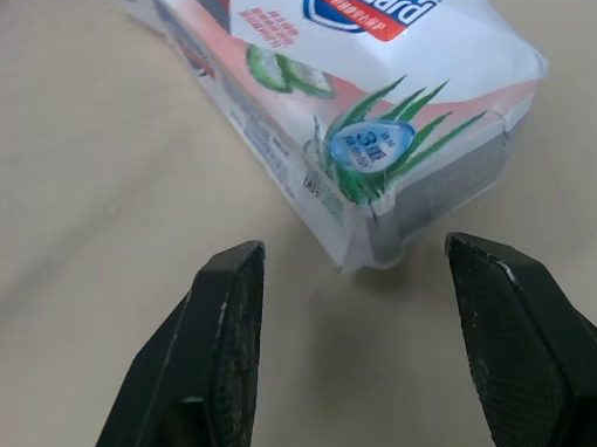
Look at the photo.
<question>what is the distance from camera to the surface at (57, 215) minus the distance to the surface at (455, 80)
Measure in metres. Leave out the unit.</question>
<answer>0.035</answer>
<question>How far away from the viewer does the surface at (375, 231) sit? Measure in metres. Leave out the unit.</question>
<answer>0.090</answer>
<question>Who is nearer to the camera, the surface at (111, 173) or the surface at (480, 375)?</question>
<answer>surface at (480, 375)</answer>
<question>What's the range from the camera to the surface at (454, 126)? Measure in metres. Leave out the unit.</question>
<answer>0.086</answer>
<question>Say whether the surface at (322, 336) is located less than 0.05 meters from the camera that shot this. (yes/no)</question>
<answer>No</answer>
